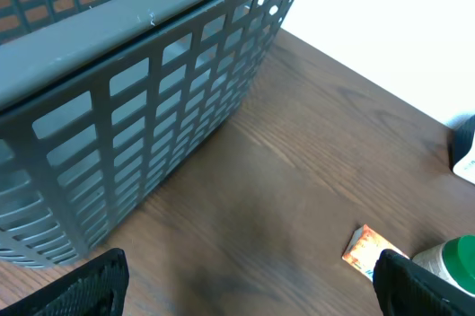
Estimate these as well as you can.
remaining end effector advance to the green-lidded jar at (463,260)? Roughly 17.8 centimetres.
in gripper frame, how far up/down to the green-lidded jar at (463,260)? The gripper should go 17.7 centimetres down.
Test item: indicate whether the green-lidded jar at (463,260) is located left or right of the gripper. My answer: right.
